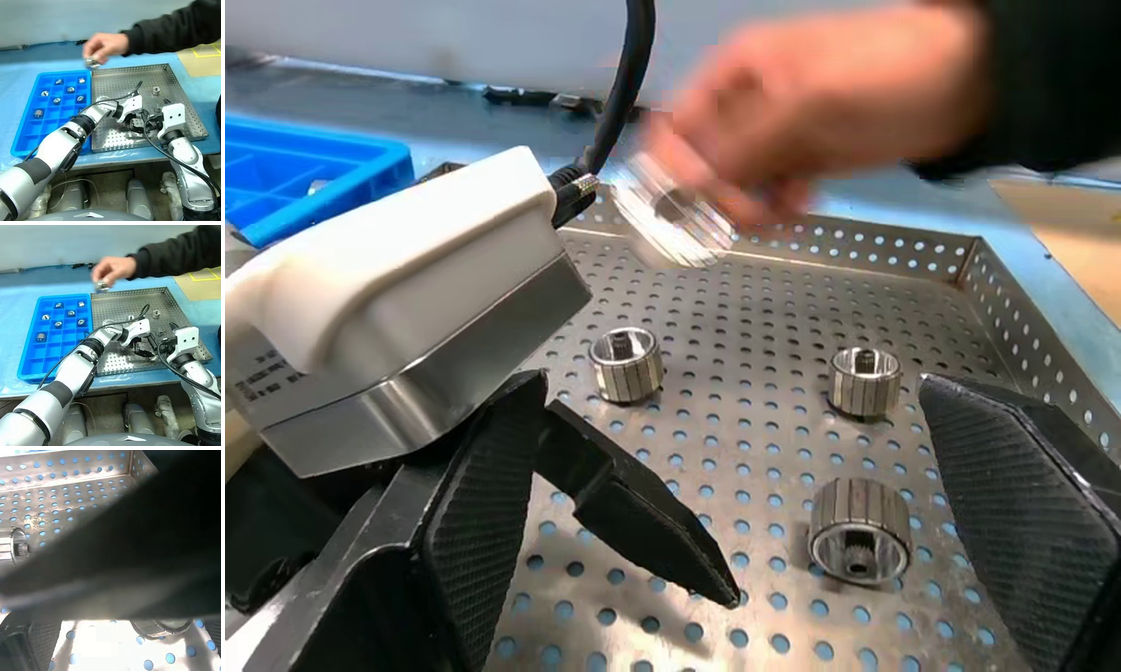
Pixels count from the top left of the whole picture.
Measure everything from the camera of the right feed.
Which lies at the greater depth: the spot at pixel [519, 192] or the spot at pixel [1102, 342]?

The spot at pixel [1102, 342].

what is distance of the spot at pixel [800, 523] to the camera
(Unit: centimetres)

21.2cm.

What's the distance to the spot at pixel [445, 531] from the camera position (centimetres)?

6.3cm.

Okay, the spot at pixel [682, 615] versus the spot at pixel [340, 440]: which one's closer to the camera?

The spot at pixel [340, 440].

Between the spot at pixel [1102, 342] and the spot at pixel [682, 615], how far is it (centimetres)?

32.4cm.

